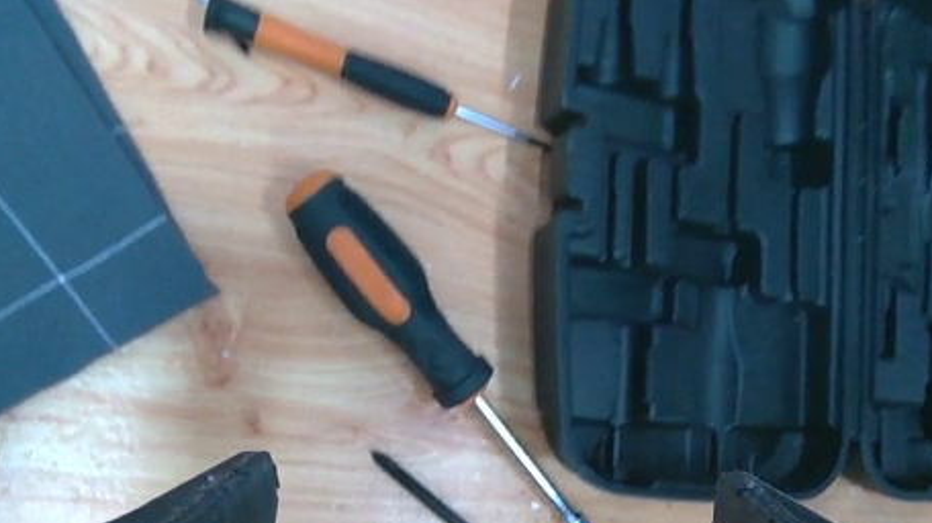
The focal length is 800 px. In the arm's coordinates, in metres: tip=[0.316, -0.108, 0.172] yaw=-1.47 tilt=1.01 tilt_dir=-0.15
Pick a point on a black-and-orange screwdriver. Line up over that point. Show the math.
Black-and-orange screwdriver: pixel (258, 31)
Where the gripper would land: (334, 463)
Offset right in the image ~ -0.037 m
Offset up in the image ~ 0.149 m
Image right, in the arm's axes = (cos(yaw), sin(yaw)) = (cos(-1.47), sin(-1.47)) = (0.101, -0.995)
Image up, in the arm's axes = (-sin(yaw), cos(yaw)) = (0.995, 0.101)
Move = offset right * image right + offset up * image up = -0.037 * (0.101, -0.995) + 0.149 * (0.995, 0.101) = (0.145, 0.052) m
Goal = tip + move = (0.316, -0.108) + (0.145, 0.052) = (0.461, -0.056) m
Distance to move = sqrt(0.145**2 + 0.052**2) = 0.154 m
Lined up before moving (within 0.02 m)? 0.154 >= 0.02, so no
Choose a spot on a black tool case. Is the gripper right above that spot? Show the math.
Black tool case: pixel (802, 256)
Where the gripper would land: (334, 463)
Offset right in the image ~ 0.197 m
Offset up in the image ~ 0.095 m
Image right, in the arm's axes = (cos(yaw), sin(yaw)) = (cos(-1.47), sin(-1.47)) = (0.101, -0.995)
Image up, in the arm's axes = (-sin(yaw), cos(yaw)) = (0.995, 0.101)
Move = offset right * image right + offset up * image up = 0.197 * (0.101, -0.995) + 0.095 * (0.995, 0.101) = (0.114, -0.186) m
Goal = tip + move = (0.316, -0.108) + (0.114, -0.186) = (0.430, -0.294) m
Distance to move = sqrt(0.114**2 + (-0.186)**2) = 0.218 m
Lined up (within 0.02 m)? 0.218 >= 0.02, so no
